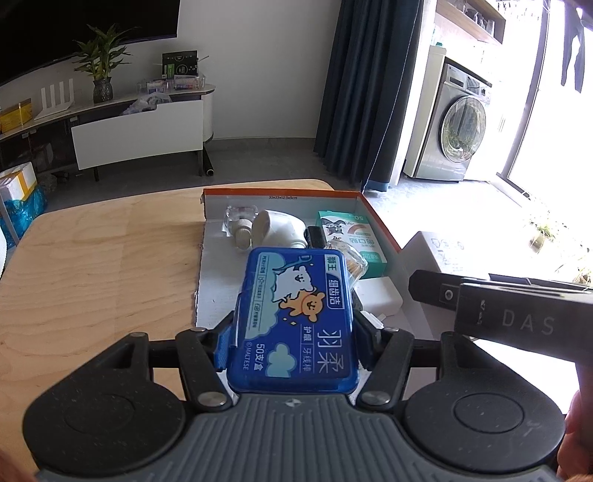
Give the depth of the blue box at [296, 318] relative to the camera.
~12.6 centimetres
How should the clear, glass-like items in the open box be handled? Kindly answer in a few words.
Gently, with a light grip.
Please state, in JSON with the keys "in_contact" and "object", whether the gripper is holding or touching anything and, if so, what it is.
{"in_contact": true, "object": "blue rectangular container with cartoon animals on its front"}
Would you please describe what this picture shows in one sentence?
A black gripper holds a blue container decorated with cartoon animals above an open box of small items on a wooden table, with a television, a dark curtain and a washing machine in the background.
